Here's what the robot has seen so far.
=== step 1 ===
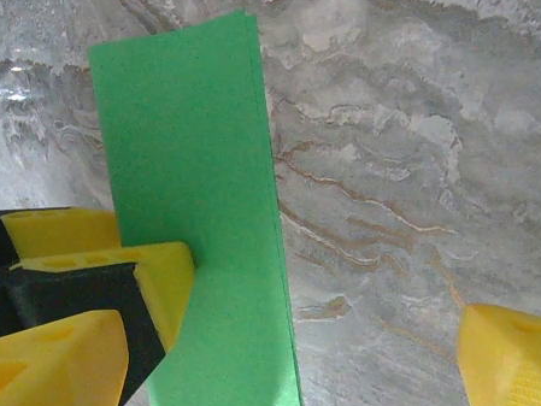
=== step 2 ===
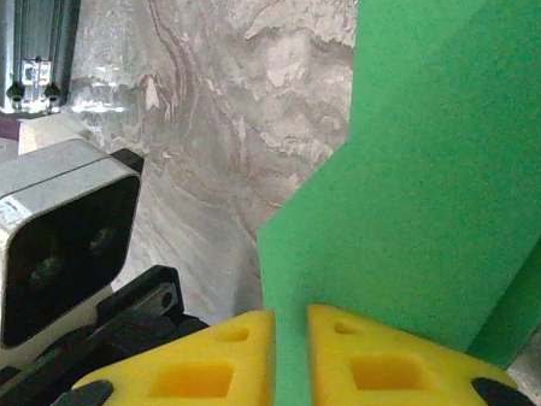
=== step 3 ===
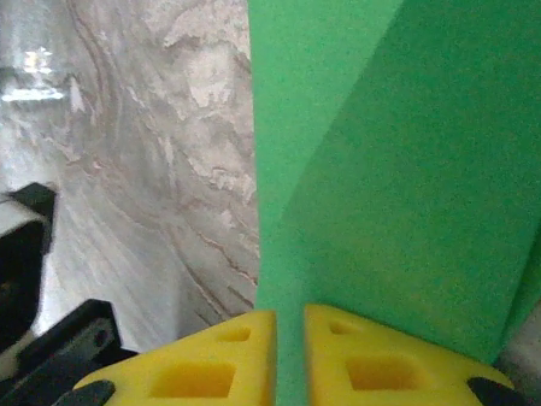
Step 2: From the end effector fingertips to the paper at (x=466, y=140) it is 0.051 m.
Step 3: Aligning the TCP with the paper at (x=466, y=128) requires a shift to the right.
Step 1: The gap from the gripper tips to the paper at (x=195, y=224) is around 0.100 m.
